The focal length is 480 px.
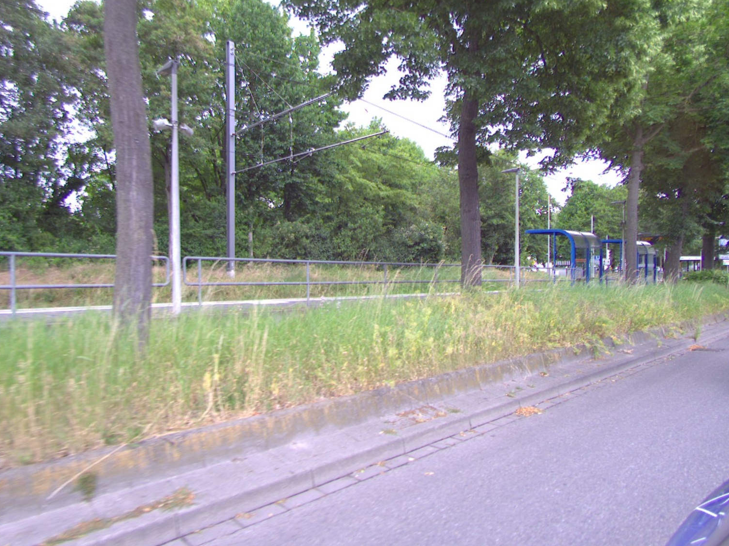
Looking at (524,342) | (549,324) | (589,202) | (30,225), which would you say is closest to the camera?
(524,342)

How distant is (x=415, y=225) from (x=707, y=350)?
2471cm

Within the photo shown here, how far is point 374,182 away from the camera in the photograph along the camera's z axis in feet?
89.6

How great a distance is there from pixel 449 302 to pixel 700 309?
8.76m

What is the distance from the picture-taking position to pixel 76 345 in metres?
3.97

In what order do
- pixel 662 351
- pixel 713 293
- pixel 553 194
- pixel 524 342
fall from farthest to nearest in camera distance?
1. pixel 553 194
2. pixel 713 293
3. pixel 662 351
4. pixel 524 342

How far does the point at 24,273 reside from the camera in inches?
624

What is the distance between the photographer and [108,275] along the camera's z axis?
56.0ft

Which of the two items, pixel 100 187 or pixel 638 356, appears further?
pixel 100 187

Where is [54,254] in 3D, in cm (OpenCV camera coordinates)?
(-431, -25, 634)

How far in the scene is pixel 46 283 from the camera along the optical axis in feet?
20.6

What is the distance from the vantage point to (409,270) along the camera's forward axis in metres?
30.9

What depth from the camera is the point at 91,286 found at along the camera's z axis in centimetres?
1617

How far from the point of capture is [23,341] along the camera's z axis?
3.55 meters

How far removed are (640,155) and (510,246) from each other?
25723 mm

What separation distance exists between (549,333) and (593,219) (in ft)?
184

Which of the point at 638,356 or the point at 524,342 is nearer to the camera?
the point at 524,342

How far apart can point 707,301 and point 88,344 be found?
15738mm

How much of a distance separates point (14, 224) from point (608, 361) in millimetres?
19238

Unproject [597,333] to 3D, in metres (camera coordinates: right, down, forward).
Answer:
(3.65, 0.91, 7.86)

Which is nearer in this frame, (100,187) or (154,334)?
(154,334)

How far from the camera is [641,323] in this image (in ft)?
31.7

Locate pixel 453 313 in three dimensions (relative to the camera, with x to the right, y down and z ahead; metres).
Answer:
(1.29, 0.58, 7.17)
